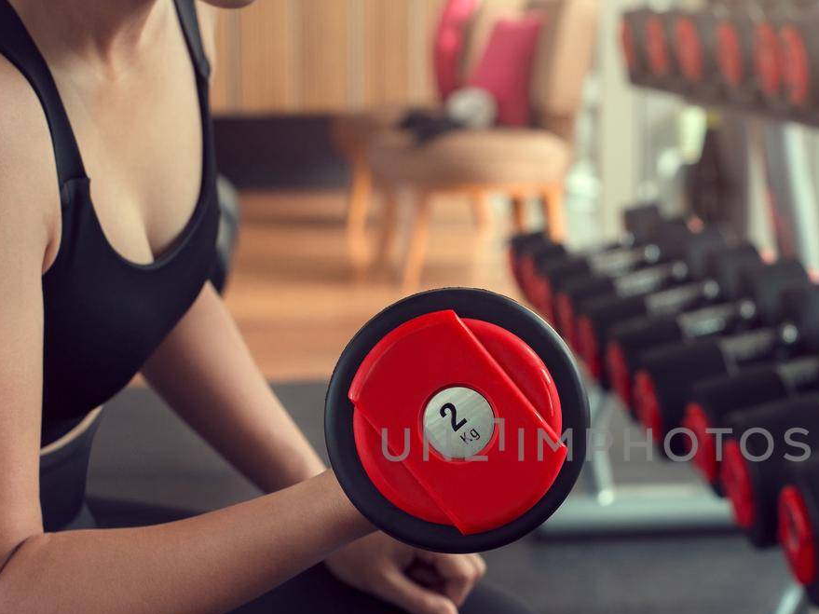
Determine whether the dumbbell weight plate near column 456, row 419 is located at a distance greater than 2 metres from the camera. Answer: no
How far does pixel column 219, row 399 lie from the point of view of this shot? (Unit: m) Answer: 1.496 metres
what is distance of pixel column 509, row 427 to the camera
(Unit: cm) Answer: 106.9 centimetres
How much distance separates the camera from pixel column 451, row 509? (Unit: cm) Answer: 107.0 centimetres
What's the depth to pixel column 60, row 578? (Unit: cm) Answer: 116.9 centimetres
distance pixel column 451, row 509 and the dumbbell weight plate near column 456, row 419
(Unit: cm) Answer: 4.2 centimetres
